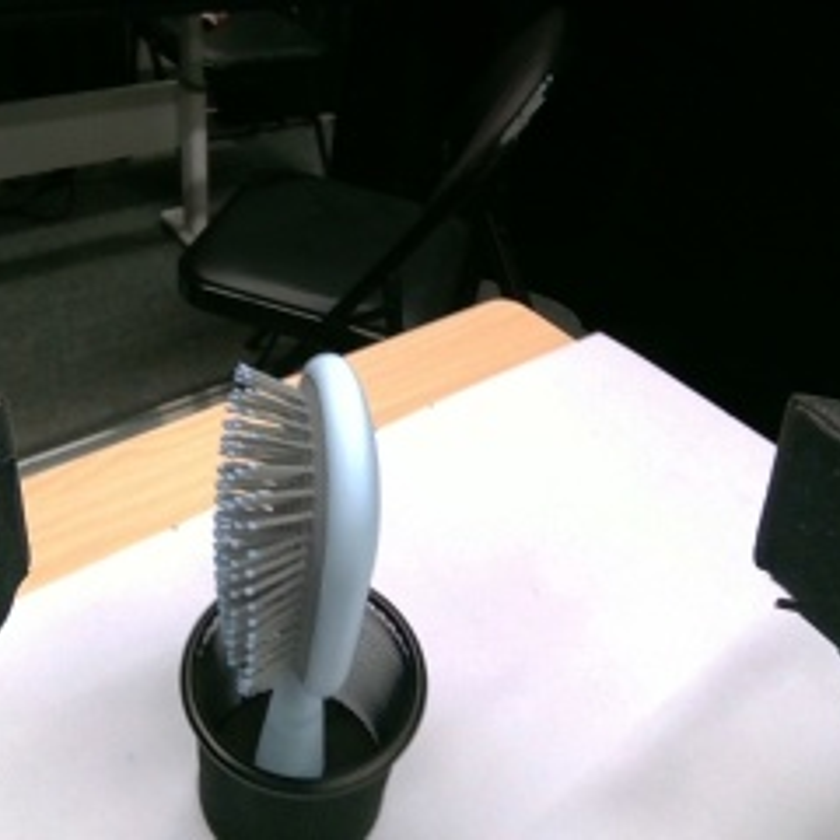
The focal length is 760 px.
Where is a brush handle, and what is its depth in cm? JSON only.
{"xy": [288, 754], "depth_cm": 25.8}
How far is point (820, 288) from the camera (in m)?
0.866
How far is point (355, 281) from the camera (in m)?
1.030
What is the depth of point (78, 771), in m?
0.337
